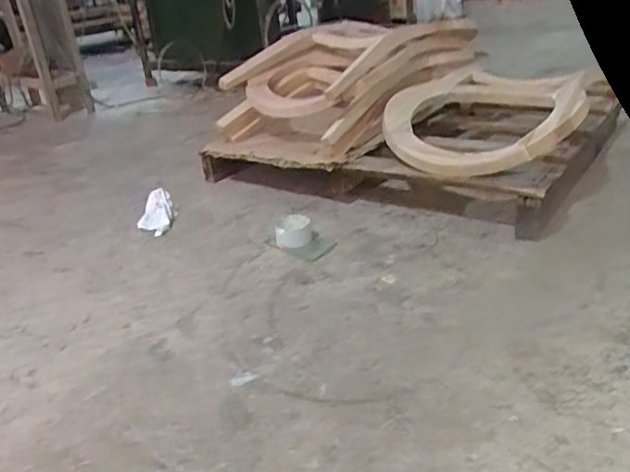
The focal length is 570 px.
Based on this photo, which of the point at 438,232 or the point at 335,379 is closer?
the point at 335,379

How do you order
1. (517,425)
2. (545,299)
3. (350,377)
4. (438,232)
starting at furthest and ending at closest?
(438,232)
(545,299)
(350,377)
(517,425)

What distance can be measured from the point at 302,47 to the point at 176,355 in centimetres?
151.4

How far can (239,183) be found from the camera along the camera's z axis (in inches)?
71.41

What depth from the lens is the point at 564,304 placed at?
3.437ft

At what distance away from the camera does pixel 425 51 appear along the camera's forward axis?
200.0cm

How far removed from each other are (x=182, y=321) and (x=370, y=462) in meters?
0.511

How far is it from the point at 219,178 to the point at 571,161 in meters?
1.089

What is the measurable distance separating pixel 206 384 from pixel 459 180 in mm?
799

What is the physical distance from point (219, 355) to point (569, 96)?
116.5cm

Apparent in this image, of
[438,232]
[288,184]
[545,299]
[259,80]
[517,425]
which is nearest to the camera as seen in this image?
[517,425]

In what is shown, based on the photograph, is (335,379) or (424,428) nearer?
(424,428)

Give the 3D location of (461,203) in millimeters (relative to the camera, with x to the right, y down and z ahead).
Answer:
(407, -91, 1585)

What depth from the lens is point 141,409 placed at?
86.8 cm

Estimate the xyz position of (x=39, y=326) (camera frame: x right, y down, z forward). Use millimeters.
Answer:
(-542, 177, 1123)

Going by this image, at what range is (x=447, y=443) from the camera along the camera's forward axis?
760 mm

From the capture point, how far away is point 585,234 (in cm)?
138.0

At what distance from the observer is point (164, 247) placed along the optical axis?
143.6cm

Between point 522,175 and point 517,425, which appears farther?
point 522,175

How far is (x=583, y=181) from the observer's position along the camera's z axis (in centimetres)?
171.5

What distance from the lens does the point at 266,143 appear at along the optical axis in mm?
1983

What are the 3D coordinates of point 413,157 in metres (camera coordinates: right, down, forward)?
(0.236, -0.187, 1.364)

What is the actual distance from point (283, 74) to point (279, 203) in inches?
27.67
